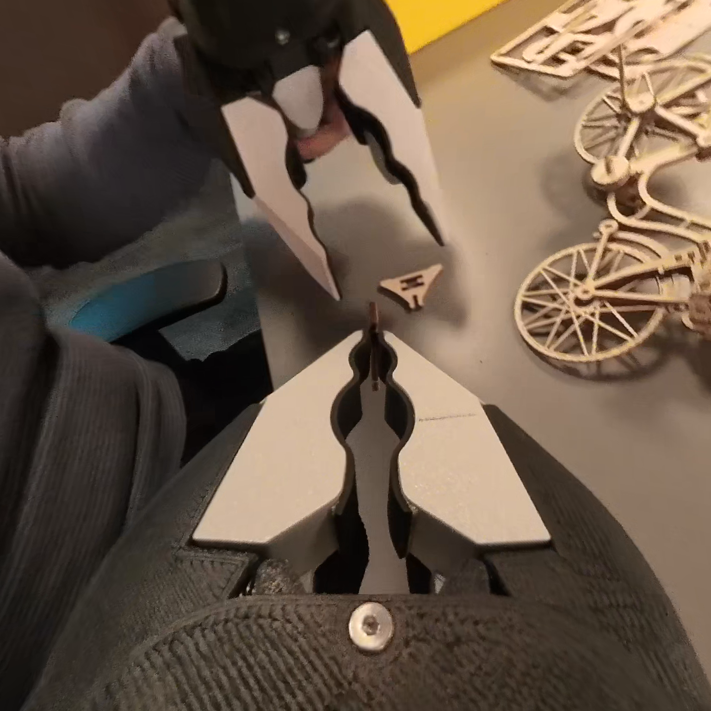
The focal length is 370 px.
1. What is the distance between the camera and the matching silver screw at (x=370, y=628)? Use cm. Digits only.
5.2
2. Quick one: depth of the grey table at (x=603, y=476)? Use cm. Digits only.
15.3
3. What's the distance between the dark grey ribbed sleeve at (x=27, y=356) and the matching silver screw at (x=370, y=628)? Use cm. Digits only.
28.5
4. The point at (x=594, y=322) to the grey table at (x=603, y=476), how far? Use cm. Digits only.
7.2
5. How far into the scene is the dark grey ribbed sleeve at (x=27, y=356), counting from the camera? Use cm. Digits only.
24.5
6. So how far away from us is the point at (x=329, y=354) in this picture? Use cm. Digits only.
11.7
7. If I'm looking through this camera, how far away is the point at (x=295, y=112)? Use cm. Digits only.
20.7
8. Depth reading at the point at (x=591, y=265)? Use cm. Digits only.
20.1
